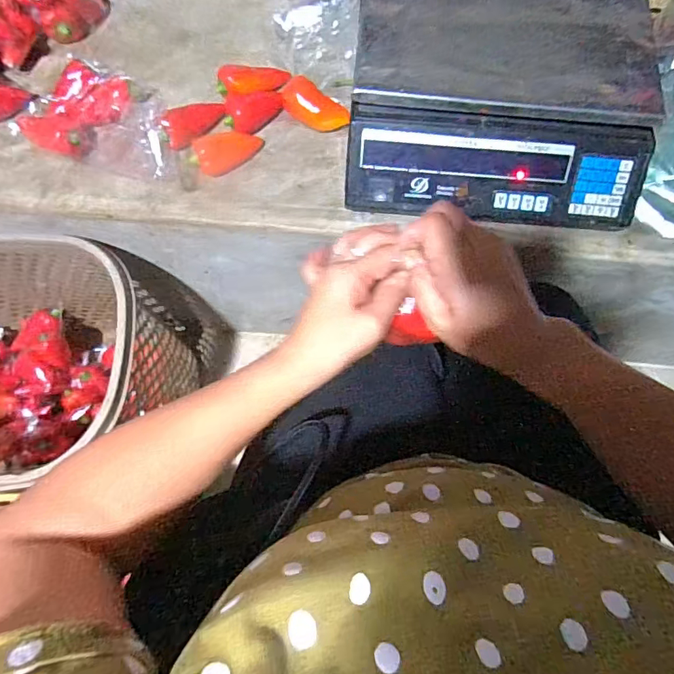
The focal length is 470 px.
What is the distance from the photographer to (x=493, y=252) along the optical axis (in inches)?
11.50

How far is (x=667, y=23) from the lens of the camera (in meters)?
0.582

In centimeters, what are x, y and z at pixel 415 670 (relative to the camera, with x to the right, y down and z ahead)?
(3.0, 12.2, 18.0)

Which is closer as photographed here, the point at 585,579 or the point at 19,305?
the point at 585,579

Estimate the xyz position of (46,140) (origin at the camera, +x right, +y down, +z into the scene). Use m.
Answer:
(-0.354, -0.242, 0.574)

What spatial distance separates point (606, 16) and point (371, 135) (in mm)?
299

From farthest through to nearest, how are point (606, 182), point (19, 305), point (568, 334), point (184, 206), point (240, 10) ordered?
point (19, 305) → point (240, 10) → point (184, 206) → point (606, 182) → point (568, 334)

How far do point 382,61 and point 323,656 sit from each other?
20.54 inches

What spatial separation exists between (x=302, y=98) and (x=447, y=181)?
0.718 ft

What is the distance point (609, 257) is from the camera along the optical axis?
1.801 ft

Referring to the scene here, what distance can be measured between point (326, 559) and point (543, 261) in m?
0.468

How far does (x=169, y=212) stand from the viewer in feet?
1.894

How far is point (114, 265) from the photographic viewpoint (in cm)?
60.2

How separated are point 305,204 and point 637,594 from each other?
49.3cm

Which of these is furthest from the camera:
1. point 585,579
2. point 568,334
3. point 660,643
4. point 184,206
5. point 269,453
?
point 184,206

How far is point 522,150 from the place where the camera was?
503mm

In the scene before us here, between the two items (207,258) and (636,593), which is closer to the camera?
(636,593)

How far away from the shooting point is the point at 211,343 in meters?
1.004

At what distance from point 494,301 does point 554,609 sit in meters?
0.159

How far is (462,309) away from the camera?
28.3 cm

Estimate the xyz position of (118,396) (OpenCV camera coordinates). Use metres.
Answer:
(-0.258, 0.067, 0.573)

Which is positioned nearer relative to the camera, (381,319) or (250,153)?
(381,319)

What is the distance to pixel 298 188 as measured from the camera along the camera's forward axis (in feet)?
1.906
